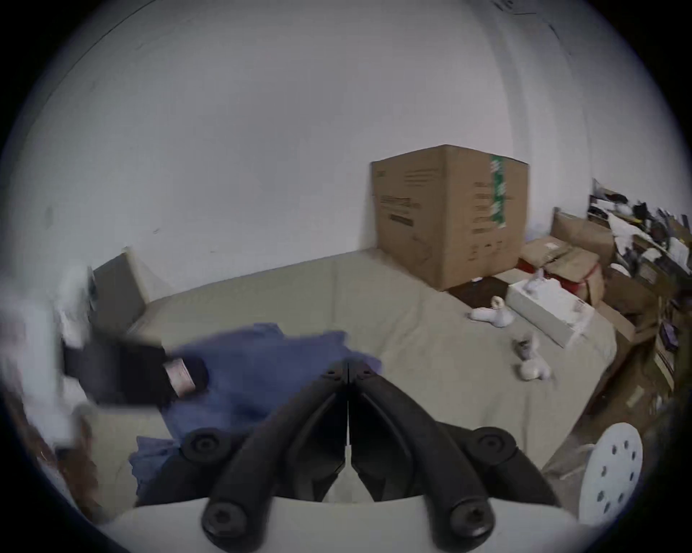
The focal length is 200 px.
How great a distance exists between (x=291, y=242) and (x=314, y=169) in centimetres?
40.8

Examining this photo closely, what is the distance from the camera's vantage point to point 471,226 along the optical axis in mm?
601

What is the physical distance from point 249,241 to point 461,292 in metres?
1.008

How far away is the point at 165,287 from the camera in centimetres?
92.2

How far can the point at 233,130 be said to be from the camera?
742mm

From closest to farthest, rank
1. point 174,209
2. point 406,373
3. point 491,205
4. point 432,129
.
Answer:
1. point 406,373
2. point 491,205
3. point 174,209
4. point 432,129

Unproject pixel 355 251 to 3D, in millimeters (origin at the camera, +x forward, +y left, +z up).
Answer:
(1163, -55, 146)

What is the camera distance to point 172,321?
66.4cm

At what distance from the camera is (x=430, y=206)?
63.2 cm

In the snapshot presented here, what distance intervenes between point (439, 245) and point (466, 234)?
0.107 meters

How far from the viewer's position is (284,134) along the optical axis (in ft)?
2.717

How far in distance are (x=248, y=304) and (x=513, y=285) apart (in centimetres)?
96.3

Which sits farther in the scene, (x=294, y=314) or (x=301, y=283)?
(x=301, y=283)

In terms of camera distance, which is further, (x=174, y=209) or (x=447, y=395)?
(x=174, y=209)

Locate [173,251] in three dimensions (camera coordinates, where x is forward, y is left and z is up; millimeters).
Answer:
(872, 965, 141)

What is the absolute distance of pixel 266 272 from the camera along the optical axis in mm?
1032

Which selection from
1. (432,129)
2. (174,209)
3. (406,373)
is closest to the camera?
(406,373)

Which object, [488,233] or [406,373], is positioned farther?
[488,233]

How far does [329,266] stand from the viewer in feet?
3.249

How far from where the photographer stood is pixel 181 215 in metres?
0.820

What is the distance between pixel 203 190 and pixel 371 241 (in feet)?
3.197

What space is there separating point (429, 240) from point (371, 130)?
28.39 inches

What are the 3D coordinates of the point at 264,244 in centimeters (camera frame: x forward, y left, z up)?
(102.3, 43.5, 17.2)
